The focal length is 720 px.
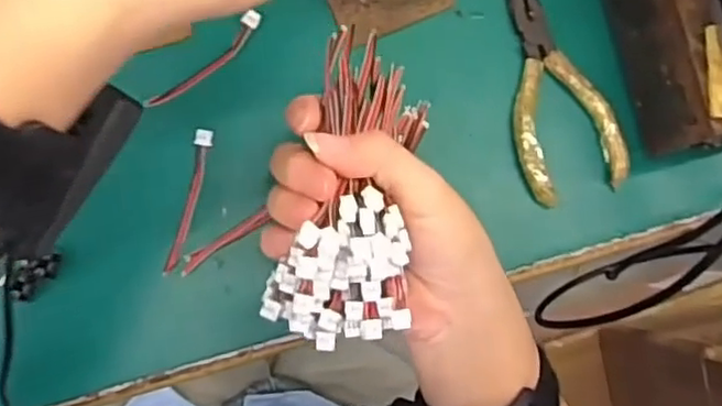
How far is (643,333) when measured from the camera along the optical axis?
0.78m

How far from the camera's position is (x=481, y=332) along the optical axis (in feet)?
1.03

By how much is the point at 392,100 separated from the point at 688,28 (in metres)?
0.14

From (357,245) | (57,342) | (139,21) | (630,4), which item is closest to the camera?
(139,21)

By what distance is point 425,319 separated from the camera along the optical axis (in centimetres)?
31.2

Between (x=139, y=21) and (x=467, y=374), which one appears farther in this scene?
(x=467, y=374)

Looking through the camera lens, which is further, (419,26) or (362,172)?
(419,26)

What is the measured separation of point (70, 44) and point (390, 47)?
0.759ft

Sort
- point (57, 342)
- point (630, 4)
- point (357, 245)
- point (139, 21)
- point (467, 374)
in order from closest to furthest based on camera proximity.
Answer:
point (139, 21) < point (357, 245) < point (467, 374) < point (630, 4) < point (57, 342)

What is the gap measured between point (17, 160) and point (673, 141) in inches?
11.90

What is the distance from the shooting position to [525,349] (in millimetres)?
332

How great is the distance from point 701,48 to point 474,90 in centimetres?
11.4

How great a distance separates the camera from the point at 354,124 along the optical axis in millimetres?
303

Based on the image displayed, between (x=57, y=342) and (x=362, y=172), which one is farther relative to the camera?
(x=57, y=342)

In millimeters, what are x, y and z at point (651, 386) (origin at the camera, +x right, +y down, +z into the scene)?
(312, 197, 782)

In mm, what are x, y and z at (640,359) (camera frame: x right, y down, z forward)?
(304, 170, 794)

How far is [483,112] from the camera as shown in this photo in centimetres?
39.2

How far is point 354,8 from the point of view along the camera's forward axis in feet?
1.26

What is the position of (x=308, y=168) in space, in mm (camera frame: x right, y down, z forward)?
(-20, -13, 282)

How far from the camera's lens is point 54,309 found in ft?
1.47

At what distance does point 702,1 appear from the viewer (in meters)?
0.33

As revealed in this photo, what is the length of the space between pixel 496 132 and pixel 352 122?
0.12 m

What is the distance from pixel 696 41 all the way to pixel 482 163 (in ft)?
0.39
